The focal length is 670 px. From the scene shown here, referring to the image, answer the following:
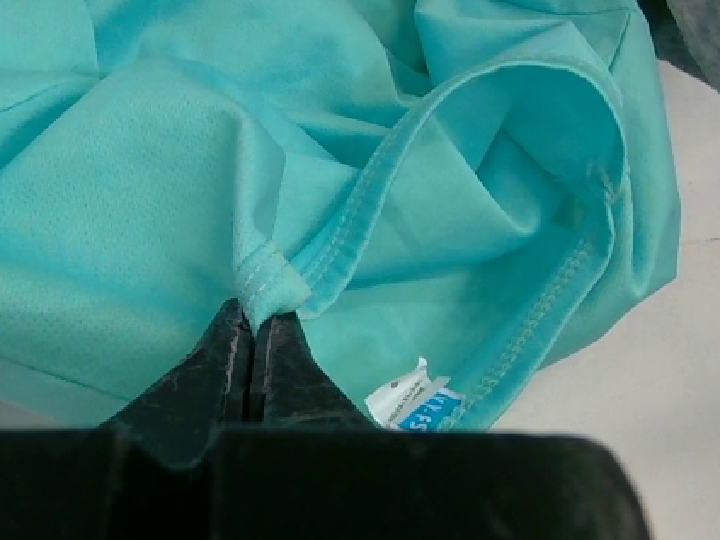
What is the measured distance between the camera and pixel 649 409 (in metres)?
0.349

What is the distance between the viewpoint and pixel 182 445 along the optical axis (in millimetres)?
73

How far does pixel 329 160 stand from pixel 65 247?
0.088m

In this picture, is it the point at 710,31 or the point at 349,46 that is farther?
the point at 710,31

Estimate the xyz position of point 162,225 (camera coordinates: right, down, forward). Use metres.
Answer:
(-0.050, -0.011, 0.164)

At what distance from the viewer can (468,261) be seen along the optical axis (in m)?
0.250

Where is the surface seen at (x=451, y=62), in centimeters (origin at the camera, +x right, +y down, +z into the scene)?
(3.5, -8.0, 26.0)

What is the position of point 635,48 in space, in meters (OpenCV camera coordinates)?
(0.104, -0.084, 0.262)

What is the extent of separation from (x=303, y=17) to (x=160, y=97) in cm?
9.5

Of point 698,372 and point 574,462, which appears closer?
point 574,462

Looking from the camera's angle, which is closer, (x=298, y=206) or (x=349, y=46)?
(x=298, y=206)

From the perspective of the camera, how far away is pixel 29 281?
0.155 metres

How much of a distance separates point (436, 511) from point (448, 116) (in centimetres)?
21.4

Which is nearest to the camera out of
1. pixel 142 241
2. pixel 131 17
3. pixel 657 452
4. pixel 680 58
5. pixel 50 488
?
pixel 50 488

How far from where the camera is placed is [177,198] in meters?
0.164

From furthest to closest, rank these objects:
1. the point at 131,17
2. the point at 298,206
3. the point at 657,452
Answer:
the point at 657,452 → the point at 131,17 → the point at 298,206

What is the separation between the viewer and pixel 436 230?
0.769ft

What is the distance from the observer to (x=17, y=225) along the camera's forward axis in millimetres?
158

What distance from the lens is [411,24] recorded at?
0.298 m

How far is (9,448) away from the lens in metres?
0.033

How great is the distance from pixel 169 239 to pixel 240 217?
0.026 metres

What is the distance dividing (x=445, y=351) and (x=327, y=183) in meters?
0.080
